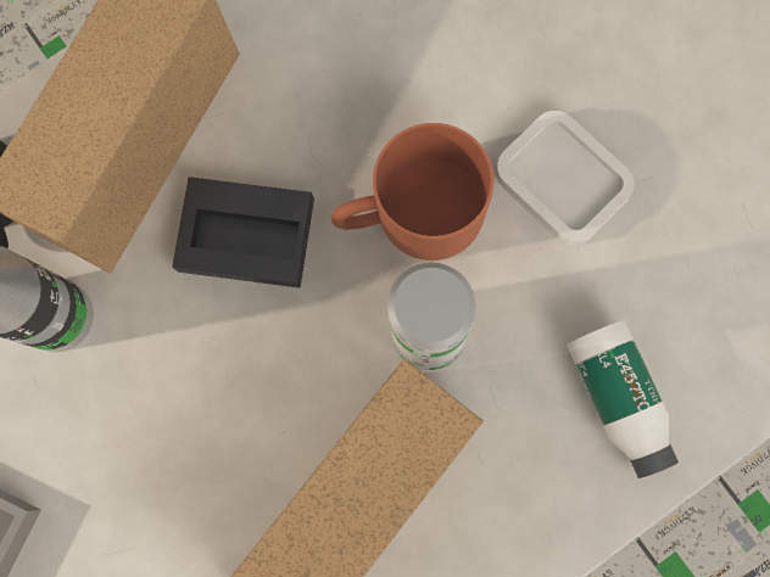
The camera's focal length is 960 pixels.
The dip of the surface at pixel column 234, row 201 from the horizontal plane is 0 deg.
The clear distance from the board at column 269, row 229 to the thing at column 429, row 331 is 0.075 meters.
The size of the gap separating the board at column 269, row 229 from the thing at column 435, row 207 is 0.024 meters.
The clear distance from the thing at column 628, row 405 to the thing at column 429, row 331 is 0.071 meters.
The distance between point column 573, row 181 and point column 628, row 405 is 0.174 meters.
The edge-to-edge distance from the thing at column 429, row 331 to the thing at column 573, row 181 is 0.092 meters.
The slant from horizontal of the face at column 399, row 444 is 0 deg.
